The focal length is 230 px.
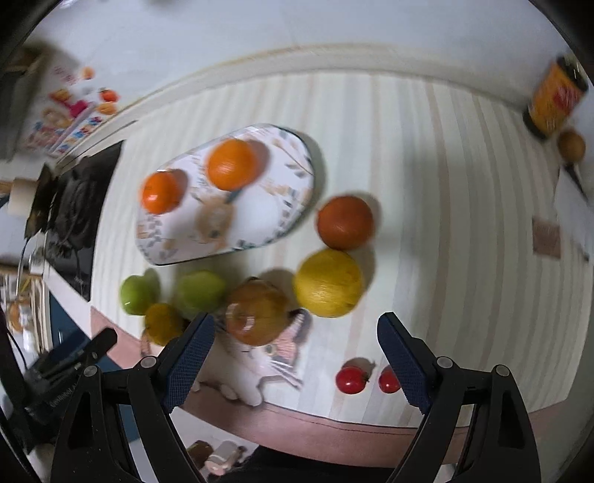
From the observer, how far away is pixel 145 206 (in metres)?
0.265

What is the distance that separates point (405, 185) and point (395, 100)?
13.4 centimetres

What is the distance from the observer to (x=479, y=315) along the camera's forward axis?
7.30 inches

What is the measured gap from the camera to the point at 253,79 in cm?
30.9

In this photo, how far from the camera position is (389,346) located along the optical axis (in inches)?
3.64

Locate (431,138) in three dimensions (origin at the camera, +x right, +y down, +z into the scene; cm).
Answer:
(16.9, -14.2, 22.4)

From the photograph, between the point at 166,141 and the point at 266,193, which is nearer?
the point at 266,193

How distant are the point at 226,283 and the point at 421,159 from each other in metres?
0.277

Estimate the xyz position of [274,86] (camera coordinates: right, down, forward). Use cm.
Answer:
(-3.3, -26.5, 29.5)

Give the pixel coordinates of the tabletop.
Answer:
(463,223)

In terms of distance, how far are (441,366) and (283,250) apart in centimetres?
20.6

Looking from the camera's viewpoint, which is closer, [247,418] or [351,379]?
[351,379]

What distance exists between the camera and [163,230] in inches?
11.76

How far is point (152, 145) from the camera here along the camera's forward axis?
35.5 cm

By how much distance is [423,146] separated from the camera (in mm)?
226

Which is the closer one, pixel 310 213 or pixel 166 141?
pixel 310 213

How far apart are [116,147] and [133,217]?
27.2 cm

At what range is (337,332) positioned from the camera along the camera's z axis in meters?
0.226
